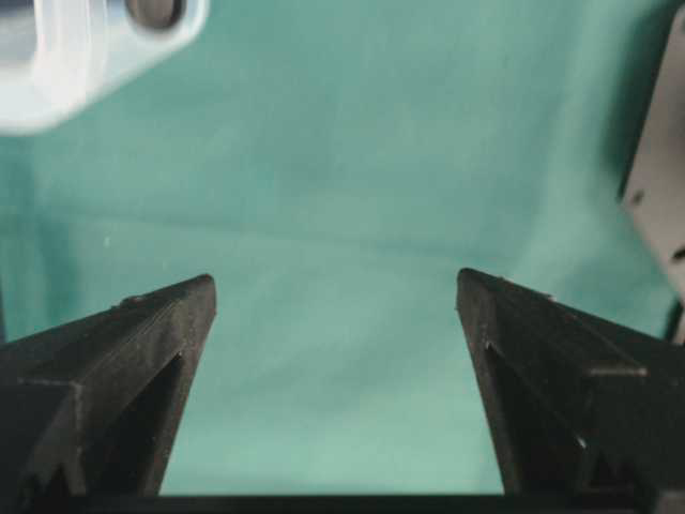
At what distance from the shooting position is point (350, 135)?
351 millimetres

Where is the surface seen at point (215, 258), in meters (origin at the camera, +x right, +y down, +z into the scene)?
(-0.067, -0.004, 0.381)

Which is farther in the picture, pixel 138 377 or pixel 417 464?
pixel 417 464

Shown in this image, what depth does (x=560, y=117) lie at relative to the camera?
1.128 feet

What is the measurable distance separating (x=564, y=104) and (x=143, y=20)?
0.681 feet

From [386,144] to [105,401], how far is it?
26.8 centimetres

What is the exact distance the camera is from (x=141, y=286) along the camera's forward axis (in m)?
0.39

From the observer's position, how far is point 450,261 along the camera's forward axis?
0.38 m

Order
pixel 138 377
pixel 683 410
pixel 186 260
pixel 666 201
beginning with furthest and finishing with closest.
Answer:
pixel 186 260 → pixel 666 201 → pixel 138 377 → pixel 683 410

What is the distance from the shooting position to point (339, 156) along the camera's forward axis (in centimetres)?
35.6

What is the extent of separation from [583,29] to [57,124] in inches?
10.34

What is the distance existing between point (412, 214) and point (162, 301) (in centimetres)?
25.0

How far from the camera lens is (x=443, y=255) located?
37.6cm

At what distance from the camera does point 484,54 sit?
13.12 inches

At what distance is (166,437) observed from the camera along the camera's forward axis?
0.443 feet

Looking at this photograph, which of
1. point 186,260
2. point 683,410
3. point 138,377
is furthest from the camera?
point 186,260

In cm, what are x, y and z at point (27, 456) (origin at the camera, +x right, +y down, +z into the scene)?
(-3.6, 2.2, 8.1)

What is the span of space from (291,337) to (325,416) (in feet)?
0.19

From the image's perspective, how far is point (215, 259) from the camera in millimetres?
382

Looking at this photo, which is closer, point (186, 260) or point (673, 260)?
point (673, 260)

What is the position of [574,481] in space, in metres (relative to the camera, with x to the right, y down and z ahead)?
(0.038, 0.034, 0.112)

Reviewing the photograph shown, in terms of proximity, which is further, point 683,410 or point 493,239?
point 493,239

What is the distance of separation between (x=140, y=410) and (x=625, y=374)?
0.08 meters
